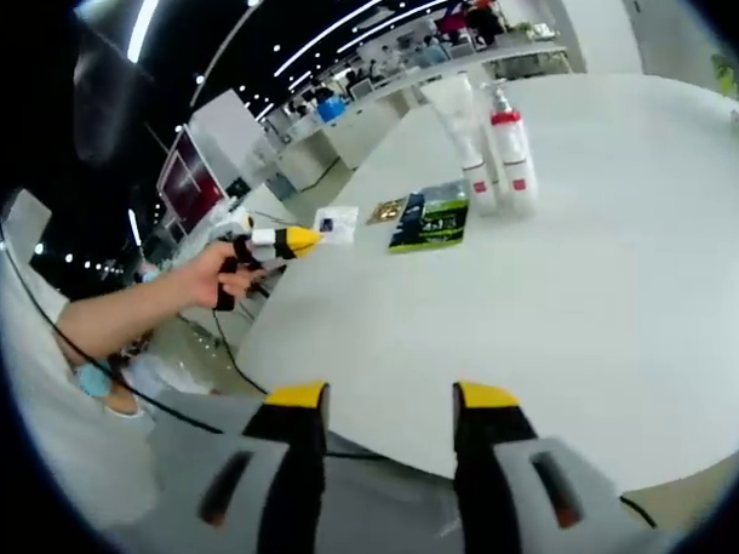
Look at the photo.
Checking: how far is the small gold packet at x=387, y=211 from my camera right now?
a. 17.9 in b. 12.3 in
a

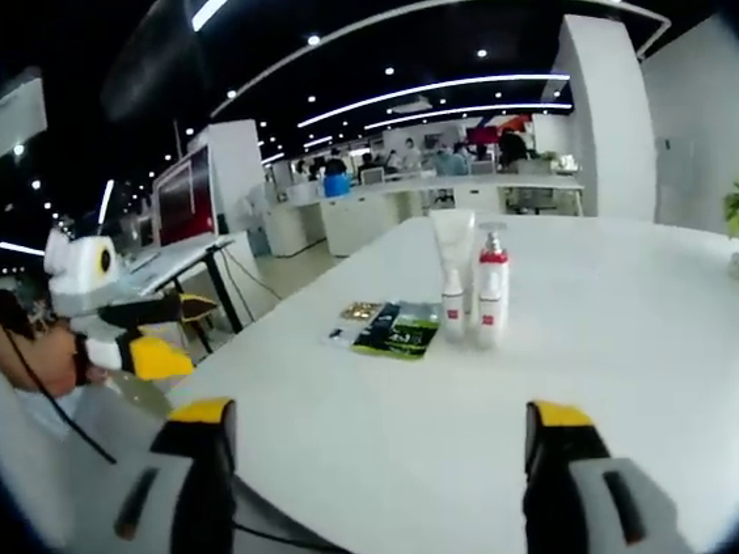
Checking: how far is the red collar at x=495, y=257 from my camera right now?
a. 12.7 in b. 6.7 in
a

